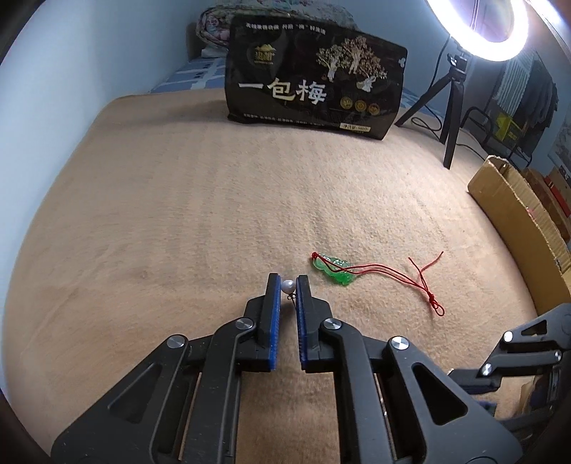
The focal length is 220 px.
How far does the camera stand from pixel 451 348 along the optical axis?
110 millimetres

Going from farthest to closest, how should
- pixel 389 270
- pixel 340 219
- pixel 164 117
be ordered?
1. pixel 164 117
2. pixel 340 219
3. pixel 389 270

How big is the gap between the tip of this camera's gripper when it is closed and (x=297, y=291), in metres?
0.03

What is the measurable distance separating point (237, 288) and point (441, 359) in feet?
0.51

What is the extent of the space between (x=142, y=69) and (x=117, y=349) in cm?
59.8

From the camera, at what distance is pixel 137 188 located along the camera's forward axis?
0.17 meters

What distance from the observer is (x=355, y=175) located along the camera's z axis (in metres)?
0.22

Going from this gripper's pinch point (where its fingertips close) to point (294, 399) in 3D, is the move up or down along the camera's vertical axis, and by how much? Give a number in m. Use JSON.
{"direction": "down", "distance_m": 0.059}

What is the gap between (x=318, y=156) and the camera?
23.2 centimetres

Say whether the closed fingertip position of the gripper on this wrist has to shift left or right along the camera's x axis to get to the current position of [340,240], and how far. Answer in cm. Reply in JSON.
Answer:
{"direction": "right", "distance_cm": 4.1}

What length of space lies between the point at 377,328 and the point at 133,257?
0.569ft

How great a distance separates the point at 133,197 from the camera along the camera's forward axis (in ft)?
0.53

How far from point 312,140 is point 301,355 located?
0.24 m

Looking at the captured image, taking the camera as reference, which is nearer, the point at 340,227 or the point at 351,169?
the point at 340,227

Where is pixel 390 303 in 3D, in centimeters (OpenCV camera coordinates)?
(7.2, 5.4, 13.3)

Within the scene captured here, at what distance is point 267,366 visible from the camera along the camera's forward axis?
65mm

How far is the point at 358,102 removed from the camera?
0.817ft

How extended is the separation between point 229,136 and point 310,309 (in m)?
0.22

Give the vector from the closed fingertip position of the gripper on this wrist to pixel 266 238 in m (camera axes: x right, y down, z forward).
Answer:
(-0.014, -0.026, 0.025)

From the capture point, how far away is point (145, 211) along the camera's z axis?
0.507 feet

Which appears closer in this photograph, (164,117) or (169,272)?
(169,272)

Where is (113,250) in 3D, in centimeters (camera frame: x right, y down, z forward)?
(-13.1, 1.9, 12.8)

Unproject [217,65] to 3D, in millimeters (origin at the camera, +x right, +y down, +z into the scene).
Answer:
(-242, -560, 591)

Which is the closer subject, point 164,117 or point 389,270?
point 389,270

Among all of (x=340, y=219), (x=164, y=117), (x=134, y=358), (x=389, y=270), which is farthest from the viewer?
(x=164, y=117)

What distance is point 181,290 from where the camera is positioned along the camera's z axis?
4.79 inches

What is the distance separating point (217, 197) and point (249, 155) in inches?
2.61
